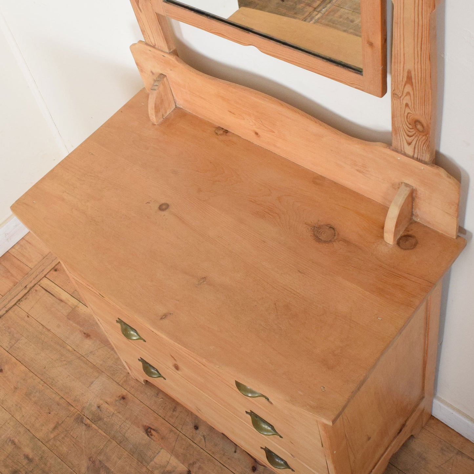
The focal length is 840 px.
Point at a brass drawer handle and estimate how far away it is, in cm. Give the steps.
Location: (249, 391)
Opposite edges: (235, 385), (269, 400)
Span in pixels = √((269 - 235)² + (400 - 385)²) = 37 px
Actual span ≈ 8.2 cm
Distance = focal length · actual span / span in pixels = 840 · 8.2 / 37 = 186.2 cm
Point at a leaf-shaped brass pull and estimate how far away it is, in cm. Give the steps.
Location: (262, 425)
Opposite edges: (245, 411), (282, 437)
Span in pixels = √((282 - 245)² + (437 - 411)²) = 45 px
Actual span ≈ 10.7 cm
Distance = focal length · actual span / span in pixels = 840 · 10.7 / 45 = 199.7 cm
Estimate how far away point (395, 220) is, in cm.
173.0
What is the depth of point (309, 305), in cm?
171.9
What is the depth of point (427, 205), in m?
1.74
